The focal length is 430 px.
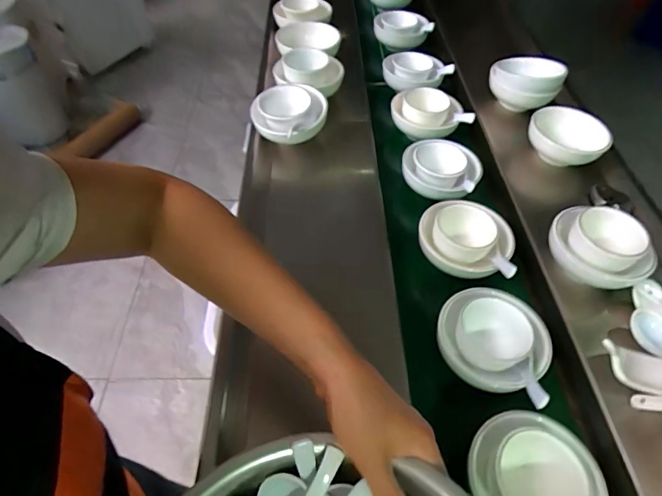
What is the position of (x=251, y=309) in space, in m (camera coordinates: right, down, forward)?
(-0.063, 0.049, 0.345)

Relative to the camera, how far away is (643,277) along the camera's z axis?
0.479 m

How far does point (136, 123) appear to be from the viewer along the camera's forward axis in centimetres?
209.4

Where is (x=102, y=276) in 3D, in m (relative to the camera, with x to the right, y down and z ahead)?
(-0.884, 0.110, 1.685)

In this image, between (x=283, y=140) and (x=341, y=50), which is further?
(x=341, y=50)

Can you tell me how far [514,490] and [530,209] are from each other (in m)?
0.436

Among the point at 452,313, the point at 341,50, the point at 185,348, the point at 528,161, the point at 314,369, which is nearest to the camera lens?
the point at 314,369

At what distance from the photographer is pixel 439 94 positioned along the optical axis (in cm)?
74.4

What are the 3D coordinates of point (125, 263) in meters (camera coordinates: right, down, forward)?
(-0.780, 0.059, 1.651)

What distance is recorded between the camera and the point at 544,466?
0.396m

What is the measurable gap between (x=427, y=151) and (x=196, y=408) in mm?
1030

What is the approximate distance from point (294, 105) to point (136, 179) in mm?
363

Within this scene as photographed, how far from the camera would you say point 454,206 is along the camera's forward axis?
0.560m

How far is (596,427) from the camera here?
464 mm

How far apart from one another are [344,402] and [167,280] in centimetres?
136.7

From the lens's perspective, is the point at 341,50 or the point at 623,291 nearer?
the point at 623,291

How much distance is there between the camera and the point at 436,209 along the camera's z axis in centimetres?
56.8

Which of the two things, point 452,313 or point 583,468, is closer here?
point 583,468

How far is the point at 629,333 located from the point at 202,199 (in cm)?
46.8

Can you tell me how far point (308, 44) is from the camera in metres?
0.780

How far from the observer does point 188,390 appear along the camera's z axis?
4.323ft

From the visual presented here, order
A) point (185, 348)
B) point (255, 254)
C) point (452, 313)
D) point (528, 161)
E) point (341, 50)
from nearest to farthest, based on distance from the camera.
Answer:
1. point (255, 254)
2. point (452, 313)
3. point (528, 161)
4. point (341, 50)
5. point (185, 348)

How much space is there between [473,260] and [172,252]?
13.73 inches
